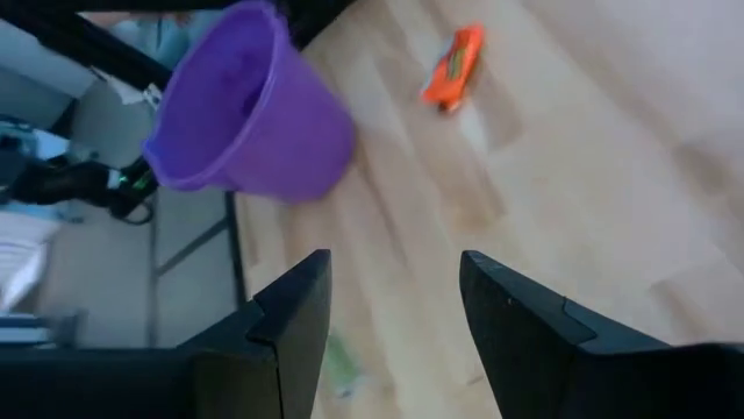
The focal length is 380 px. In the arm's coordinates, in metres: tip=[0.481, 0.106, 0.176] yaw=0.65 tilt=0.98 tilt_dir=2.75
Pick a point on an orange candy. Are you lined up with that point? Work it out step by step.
Orange candy: at (452, 65)
Where the gripper would land if lowered vertically: (553, 334)
Error right in the picture ≈ -0.032 m
Error up in the picture ≈ 0.217 m
Picture right, in the arm's axes = (cos(yaw), sin(yaw)) = (cos(0.65), sin(0.65)) = (0.796, 0.605)
Picture up, in the arm's axes = (-sin(yaw), cos(yaw)) = (-0.605, 0.796)
Move = error right × picture right + error up × picture up = -0.032 × (0.796, 0.605) + 0.217 × (-0.605, 0.796) = (-0.157, 0.153) m
Target = tip + move = (0.481, 0.106) + (-0.157, 0.153) = (0.324, 0.259) m
Distance to move = √((-0.157)² + 0.153²) = 0.219 m
Lined up (within 0.02 m)? 0.219 ≥ 0.02, so no
